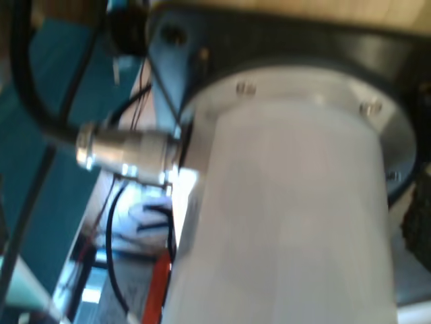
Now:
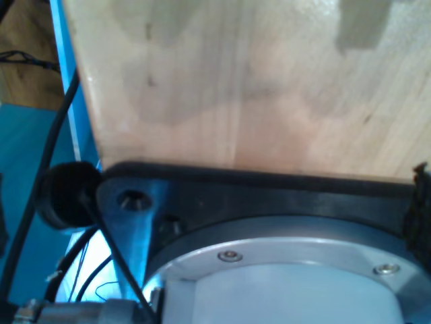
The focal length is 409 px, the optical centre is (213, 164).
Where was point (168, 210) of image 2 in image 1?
[200, 46]
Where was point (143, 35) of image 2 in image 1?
out of view
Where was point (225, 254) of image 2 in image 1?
[243, 85]
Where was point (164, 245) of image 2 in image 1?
[195, 78]
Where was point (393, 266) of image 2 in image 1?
[376, 102]
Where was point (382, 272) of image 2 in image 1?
[368, 109]
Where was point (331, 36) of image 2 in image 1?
out of view
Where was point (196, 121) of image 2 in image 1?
out of view
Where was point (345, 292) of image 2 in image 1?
[332, 117]
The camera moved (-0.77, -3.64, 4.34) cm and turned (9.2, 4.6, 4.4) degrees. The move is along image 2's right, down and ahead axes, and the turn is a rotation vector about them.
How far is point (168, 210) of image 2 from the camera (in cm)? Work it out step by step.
Match in image 1: (200, 46)
Lens distortion: small
With the camera's turn undone = (200, 46) rotated by (-9.2, -4.6, -4.4) degrees = (162, 117)
Parallax in y = 117 − 210 = -93 px
Pixels from centre = 117 − 164 = -47 px
Depth = (focal length × move down − pixels from centre × move ahead) / parallax = (409 × (-3.64) − (-47) × 4.34) / (-93) = (-1488.76 − (-203.98)) / (-93) = -1284.78 / (-93) = 13.8 cm
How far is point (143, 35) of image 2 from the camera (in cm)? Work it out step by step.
Match in image 1: out of view, so can't triangulate
Estimated depth ≈ 10.0 cm
